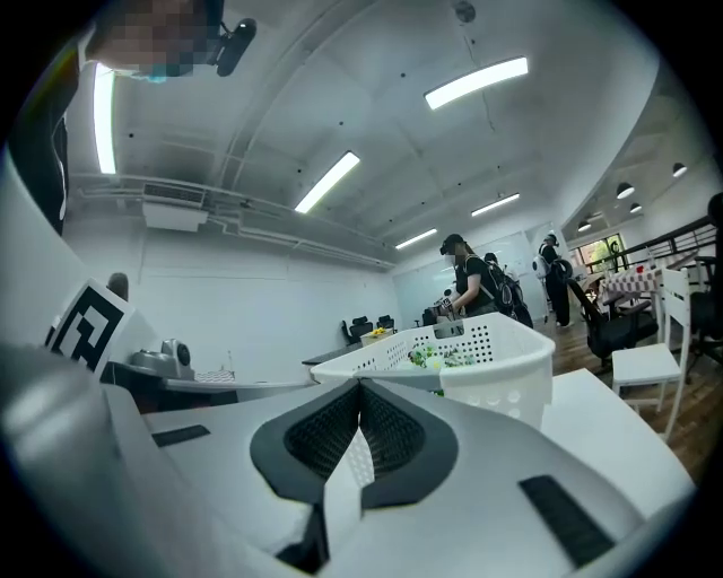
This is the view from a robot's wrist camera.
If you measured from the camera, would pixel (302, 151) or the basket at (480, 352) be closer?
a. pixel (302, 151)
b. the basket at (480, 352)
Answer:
b. the basket at (480, 352)
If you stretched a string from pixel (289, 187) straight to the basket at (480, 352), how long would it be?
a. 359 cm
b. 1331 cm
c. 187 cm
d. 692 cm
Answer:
a. 359 cm
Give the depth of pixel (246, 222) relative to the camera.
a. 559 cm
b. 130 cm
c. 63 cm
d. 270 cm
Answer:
d. 270 cm
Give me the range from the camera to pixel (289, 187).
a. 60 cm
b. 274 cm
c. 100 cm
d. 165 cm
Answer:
b. 274 cm
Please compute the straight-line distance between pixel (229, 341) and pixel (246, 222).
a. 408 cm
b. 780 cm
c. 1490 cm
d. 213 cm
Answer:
d. 213 cm
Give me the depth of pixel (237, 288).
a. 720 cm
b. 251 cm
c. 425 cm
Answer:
b. 251 cm
